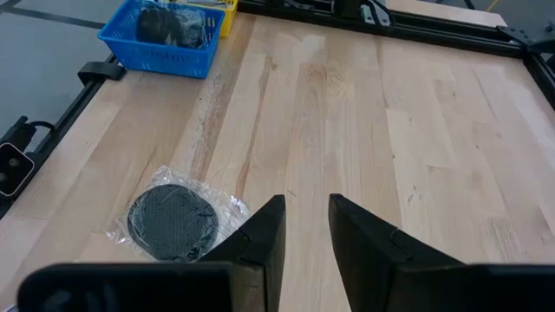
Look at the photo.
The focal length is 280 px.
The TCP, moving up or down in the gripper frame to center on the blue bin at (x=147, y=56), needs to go 0.051 meters up.
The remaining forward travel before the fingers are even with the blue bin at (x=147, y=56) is 0.320 meters.
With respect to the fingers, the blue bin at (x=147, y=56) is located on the left.
